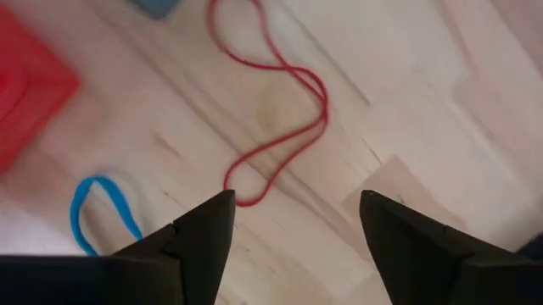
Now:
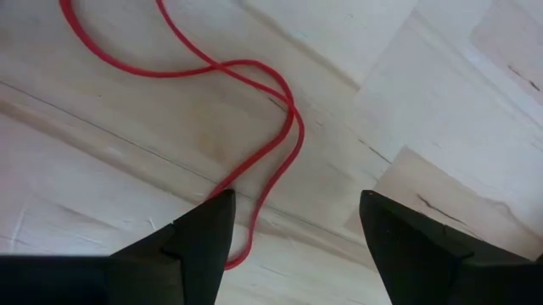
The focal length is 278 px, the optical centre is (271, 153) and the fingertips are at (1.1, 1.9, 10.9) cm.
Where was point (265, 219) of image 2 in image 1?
[283, 179]
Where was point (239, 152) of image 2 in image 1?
[282, 128]
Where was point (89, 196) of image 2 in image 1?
[176, 132]
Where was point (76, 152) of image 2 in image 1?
[180, 100]
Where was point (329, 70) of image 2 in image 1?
[354, 88]
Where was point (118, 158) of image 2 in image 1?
[204, 111]
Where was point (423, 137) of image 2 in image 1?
[408, 151]
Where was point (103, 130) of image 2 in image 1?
[202, 90]
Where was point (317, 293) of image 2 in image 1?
[307, 253]
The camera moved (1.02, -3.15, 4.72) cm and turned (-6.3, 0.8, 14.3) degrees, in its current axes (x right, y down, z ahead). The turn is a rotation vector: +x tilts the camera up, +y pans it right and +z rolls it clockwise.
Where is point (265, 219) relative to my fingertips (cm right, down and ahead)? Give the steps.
Same point in image 1: (283, 179)
Lens distortion: small
Without the rotation = (283, 179) rotated by (6.3, -0.8, -14.3) degrees = (281, 145)
Disparity in y = 145 - 219 = -74 px
Pixels from centre = 145 - 153 = -8 px
Depth = (focal length * move down - pixels from centre * move ahead) / disparity = (278 * (-3.15) - (-8) * 4.72) / (-74) = (-875.7 - (-37.76)) / (-74) = -837.94 / (-74) = 11.3 cm
Right of the camera = (x - centre x) * depth / focal length = (265 - 271) * 11.3 / 278 = -0.2 cm
Down from the camera = (y - centre y) * depth / focal length = (219 - 153) * 11.3 / 278 = 2.7 cm
From the fingertips = (right, down, depth) - fingertips = (-0.2, 2.7, 11.3) - (1.1, 1.9, 10.9) = (-1.3, 0.8, 0.4) cm
Between the fingers? yes
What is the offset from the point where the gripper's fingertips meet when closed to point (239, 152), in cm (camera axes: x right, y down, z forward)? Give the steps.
Same point in image 1: (282, 128)
Lens distortion: small
Without the rotation = (282, 128) rotated by (6.3, -0.8, -14.3) degrees = (268, 96)
Disparity in y = 96 - 152 = -56 px
Pixels from centre = 96 - 153 = -57 px
Depth = (focal length * move down - pixels from centre * move ahead) / disparity = (278 * (-3.15) - (-57) * 4.72) / (-56) = (-875.7 - (-269.04)) / (-56) = -606.66 / (-56) = 10.8 cm
Right of the camera = (x - centre x) * depth / focal length = (239 - 271) * 10.8 / 278 = -1.2 cm
Down from the camera = (y - centre y) * depth / focal length = (152 - 153) * 10.8 / 278 = 0.0 cm
From the fingertips = (right, down, depth) - fingertips = (-1.2, 0.0, 10.8) - (1.1, 1.9, 10.9) = (-2.3, -1.9, -0.1) cm
Between the fingers? maybe
